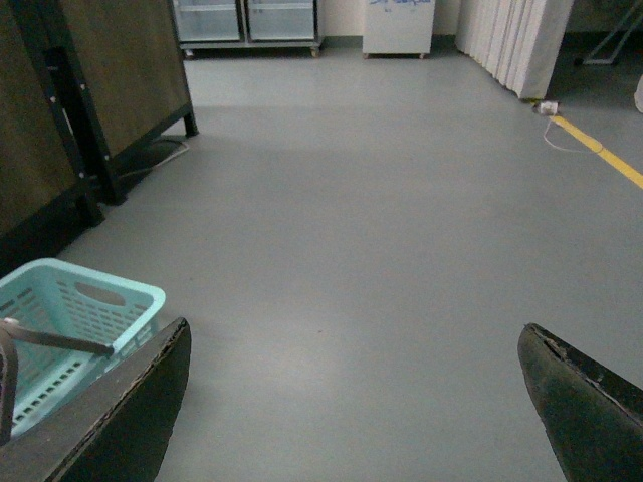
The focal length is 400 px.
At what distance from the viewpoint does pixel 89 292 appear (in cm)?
68.2

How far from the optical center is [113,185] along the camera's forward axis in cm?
121.0

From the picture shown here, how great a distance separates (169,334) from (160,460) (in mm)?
27

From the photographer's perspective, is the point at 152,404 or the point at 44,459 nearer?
the point at 44,459

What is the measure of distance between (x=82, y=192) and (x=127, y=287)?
63.4cm

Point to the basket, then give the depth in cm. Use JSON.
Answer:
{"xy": [142, 295], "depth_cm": 63.2}

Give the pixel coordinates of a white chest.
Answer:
(399, 24)

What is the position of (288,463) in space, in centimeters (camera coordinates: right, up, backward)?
(-5.0, -32.9, -60.1)

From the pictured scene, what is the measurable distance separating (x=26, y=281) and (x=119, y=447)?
2.506 feet

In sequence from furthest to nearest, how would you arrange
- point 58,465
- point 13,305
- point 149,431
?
point 13,305 > point 149,431 > point 58,465

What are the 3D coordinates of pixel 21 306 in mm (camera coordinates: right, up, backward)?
(-510, -103, -673)

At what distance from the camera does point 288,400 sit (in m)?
0.69

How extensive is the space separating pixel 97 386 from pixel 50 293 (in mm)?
769

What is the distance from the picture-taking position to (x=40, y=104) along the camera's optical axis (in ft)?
3.12

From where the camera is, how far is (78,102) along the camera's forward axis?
1055 millimetres

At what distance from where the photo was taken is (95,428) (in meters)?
0.06

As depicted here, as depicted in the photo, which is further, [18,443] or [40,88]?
[40,88]

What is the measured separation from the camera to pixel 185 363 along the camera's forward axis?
3.72 inches

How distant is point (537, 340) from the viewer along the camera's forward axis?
0.09 meters
